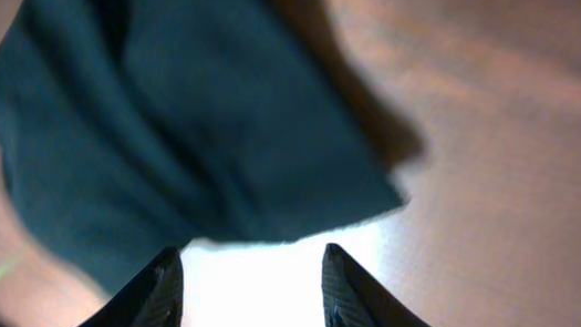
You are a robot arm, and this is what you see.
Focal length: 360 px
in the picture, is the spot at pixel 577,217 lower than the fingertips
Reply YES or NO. NO
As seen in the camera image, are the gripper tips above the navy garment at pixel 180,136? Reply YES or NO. NO
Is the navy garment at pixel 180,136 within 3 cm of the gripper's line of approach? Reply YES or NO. NO
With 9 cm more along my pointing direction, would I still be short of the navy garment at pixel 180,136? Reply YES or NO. YES
